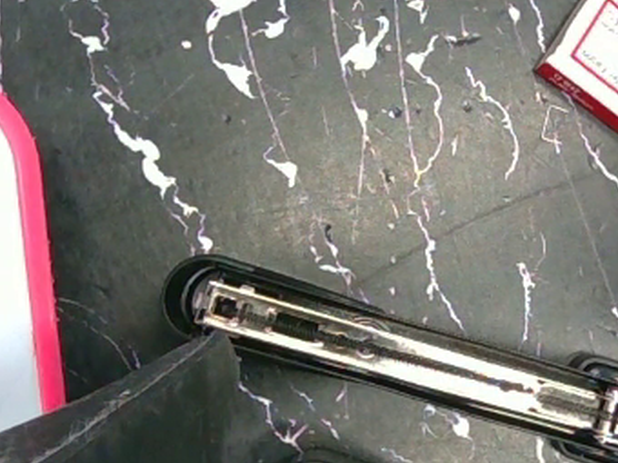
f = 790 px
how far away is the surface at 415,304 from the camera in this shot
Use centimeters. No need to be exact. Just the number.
27
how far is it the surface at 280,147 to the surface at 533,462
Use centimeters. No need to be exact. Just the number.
14
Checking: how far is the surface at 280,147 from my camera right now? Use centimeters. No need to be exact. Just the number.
27
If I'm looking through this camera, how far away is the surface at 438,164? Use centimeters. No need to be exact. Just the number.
27
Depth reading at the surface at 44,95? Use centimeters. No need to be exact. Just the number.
27
